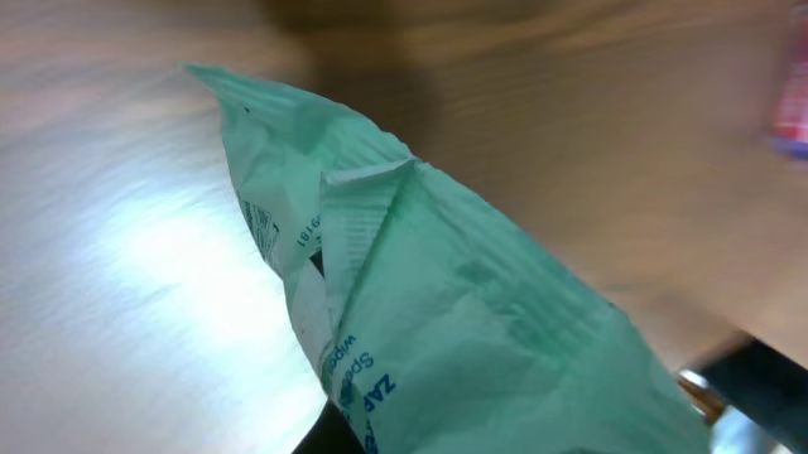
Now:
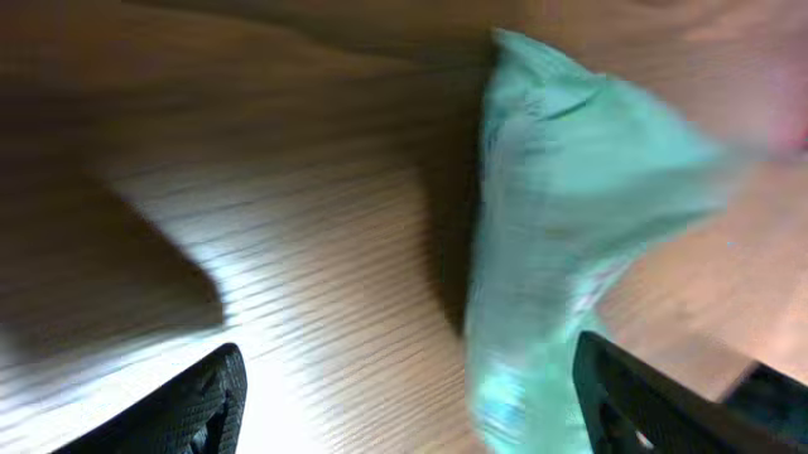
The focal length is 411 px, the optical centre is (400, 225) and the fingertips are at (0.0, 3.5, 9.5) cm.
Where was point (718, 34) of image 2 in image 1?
[597, 38]
